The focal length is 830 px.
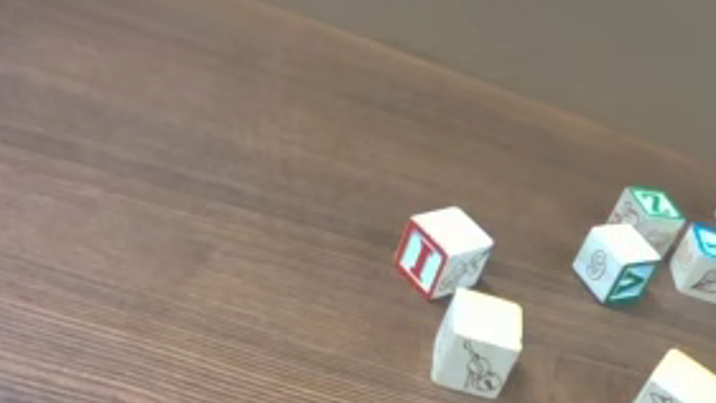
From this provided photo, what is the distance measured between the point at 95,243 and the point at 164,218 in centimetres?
3.3

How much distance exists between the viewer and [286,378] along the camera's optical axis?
0.34m

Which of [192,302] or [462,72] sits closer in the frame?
[192,302]

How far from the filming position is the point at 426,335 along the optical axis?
0.38 meters

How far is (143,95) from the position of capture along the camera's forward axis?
18.77 inches

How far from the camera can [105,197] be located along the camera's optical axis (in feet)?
1.30

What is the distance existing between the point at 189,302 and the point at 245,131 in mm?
143

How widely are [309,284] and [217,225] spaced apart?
53 millimetres

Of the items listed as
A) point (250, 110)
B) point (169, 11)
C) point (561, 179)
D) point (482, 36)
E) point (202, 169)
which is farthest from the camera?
point (482, 36)

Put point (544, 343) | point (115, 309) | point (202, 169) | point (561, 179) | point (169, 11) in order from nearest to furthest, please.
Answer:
1. point (115, 309)
2. point (544, 343)
3. point (202, 169)
4. point (561, 179)
5. point (169, 11)

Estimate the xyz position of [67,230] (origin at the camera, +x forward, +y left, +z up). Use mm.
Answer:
(374, 117, -12)

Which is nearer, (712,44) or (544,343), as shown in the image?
(544,343)

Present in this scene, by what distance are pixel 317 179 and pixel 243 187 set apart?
0.04 metres

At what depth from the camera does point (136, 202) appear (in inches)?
15.81

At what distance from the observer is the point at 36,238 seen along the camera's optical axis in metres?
0.36

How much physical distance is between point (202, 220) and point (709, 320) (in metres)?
0.28

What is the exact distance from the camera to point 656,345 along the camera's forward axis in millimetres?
411

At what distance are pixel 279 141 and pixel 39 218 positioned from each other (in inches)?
5.44

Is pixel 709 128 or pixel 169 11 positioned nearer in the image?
pixel 169 11

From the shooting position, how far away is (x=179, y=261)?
0.38 metres

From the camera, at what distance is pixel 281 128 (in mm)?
488

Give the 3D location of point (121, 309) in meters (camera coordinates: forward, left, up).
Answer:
(0.344, 0.088, -0.041)

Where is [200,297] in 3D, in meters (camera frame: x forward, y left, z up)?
(0.361, 0.062, -0.039)
